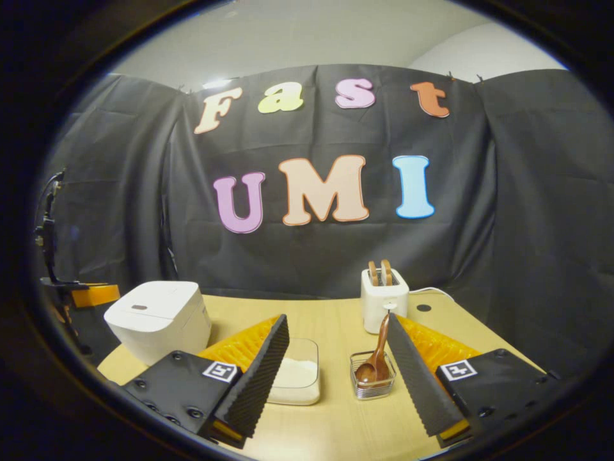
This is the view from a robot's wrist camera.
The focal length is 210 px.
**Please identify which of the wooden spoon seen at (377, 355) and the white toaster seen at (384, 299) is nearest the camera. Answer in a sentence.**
I'd say the wooden spoon.

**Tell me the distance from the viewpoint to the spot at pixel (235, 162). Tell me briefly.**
0.908 m or so.

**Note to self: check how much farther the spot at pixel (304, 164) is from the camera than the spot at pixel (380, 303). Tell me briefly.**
Roughly 0.366 m.

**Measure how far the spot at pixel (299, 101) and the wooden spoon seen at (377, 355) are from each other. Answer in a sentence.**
That's roughly 1.140 m.

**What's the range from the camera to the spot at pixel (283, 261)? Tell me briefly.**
Depth: 0.904 m.

